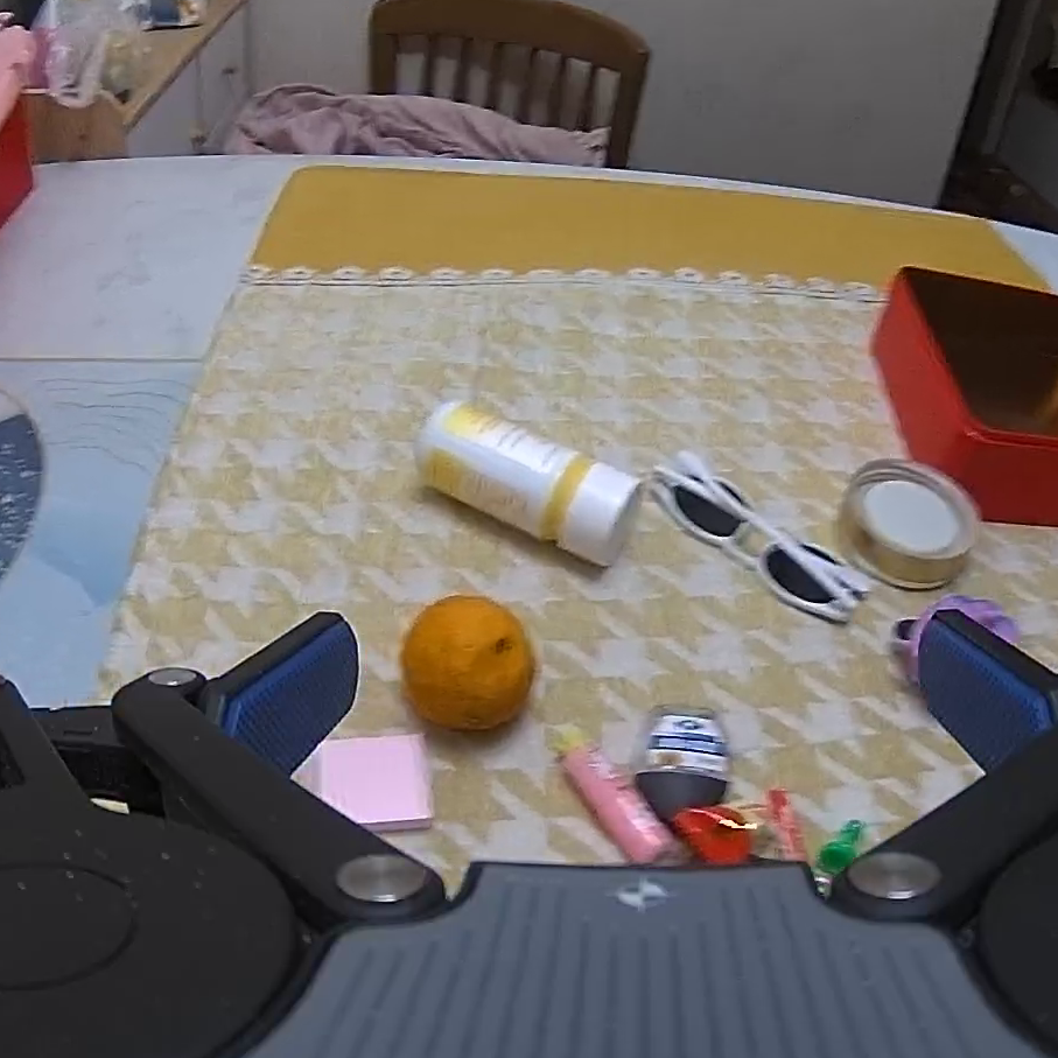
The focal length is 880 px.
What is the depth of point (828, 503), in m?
0.483
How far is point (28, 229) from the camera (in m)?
0.590
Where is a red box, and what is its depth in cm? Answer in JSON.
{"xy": [1013, 390], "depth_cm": 61.5}
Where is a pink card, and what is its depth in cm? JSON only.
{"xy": [371, 779], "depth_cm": 30.7}
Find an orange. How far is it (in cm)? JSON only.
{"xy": [469, 664], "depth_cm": 31.2}
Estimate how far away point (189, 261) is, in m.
0.580
